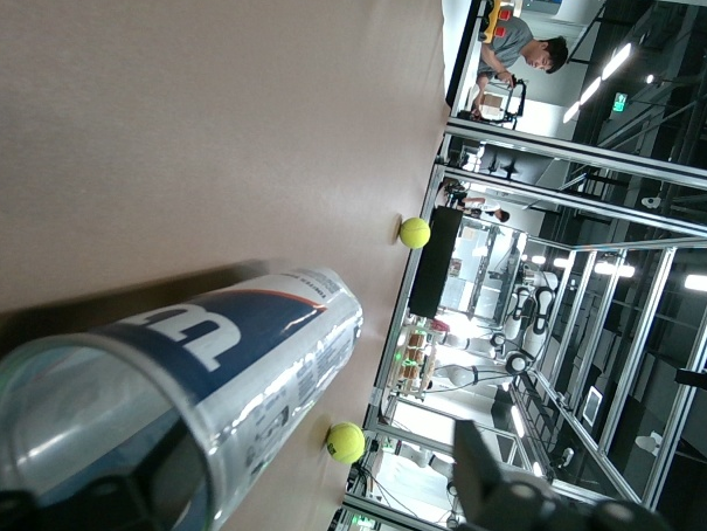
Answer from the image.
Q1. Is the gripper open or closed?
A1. It is open.

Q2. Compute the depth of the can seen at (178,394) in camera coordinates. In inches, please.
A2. 4.8 inches

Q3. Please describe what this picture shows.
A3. The picture, which appears turned on its side, shows a clear cylindrical container with a blue and white label and two yellow-green balls on a tabletop, with dark gripper parts at the edge and people, metal frames and white robot arms in the background.

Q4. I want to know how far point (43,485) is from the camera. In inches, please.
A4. 5.5 inches

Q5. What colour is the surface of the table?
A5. The surface of the table is a light brown or beige colour.

